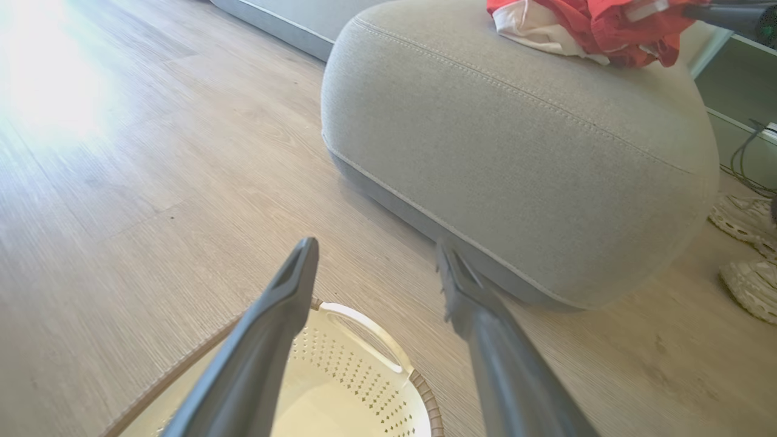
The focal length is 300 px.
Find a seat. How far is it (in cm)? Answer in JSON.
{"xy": [516, 164], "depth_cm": 37.3}
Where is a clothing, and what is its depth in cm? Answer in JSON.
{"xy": [600, 27], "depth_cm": 33.9}
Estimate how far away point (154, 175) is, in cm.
60.8
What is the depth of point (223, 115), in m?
0.79
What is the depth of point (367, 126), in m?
0.48
